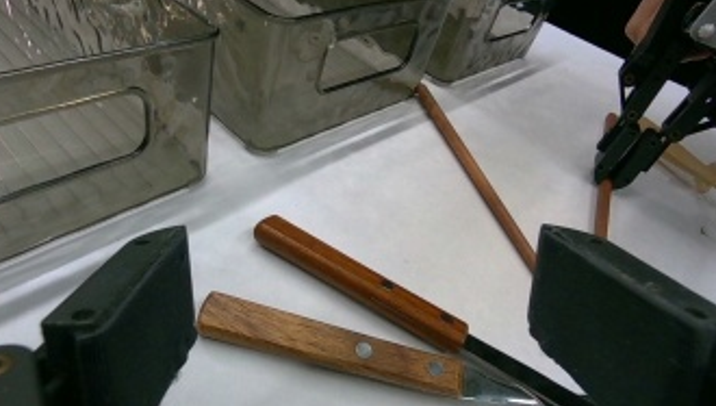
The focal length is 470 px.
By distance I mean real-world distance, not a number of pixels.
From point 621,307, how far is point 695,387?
1.4 centimetres

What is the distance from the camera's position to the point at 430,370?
6.90 inches

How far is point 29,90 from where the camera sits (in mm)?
137

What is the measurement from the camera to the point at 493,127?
1.152 ft

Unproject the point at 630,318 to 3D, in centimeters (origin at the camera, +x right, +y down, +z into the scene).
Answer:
(4.3, 1.8, 7.6)

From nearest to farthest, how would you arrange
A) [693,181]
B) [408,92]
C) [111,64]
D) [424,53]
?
[111,64] < [424,53] < [408,92] < [693,181]

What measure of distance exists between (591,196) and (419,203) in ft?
0.416

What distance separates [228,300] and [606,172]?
26.0 centimetres

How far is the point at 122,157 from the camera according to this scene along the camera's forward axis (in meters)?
0.181

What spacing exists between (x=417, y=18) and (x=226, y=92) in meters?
0.122

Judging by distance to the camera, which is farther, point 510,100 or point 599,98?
point 599,98

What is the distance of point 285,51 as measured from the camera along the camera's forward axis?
217mm

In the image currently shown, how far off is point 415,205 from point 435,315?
83mm

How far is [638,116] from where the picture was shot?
0.296 meters

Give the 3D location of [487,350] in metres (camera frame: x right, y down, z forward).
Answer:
(0.051, 0.059, 0.189)

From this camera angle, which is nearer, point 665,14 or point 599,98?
point 665,14

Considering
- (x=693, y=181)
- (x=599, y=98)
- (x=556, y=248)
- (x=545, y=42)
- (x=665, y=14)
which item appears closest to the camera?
(x=556, y=248)

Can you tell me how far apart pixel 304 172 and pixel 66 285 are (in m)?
0.128

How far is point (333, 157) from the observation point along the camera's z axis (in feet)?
0.894

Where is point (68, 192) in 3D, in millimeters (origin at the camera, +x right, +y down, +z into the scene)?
(-110, -4, 171)

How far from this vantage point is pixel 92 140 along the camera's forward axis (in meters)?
0.169

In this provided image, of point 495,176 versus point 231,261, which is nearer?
point 231,261

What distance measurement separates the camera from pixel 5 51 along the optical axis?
0.265 m
